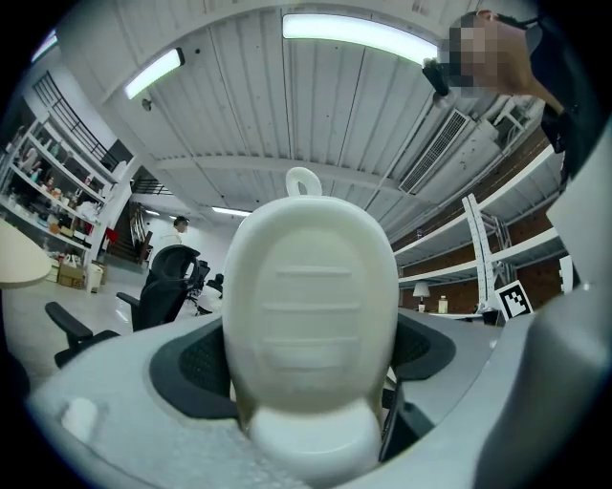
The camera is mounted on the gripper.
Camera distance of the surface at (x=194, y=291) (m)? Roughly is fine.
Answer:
approx. 3.26 metres
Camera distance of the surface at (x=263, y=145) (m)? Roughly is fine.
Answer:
approx. 1.80 metres
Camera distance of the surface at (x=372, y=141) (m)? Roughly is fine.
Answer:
approx. 1.47 metres
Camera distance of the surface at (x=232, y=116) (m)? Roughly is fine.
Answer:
approx. 1.37 metres
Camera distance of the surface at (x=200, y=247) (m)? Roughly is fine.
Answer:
approx. 4.36 metres
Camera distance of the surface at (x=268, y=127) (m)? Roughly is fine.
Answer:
approx. 1.52 metres
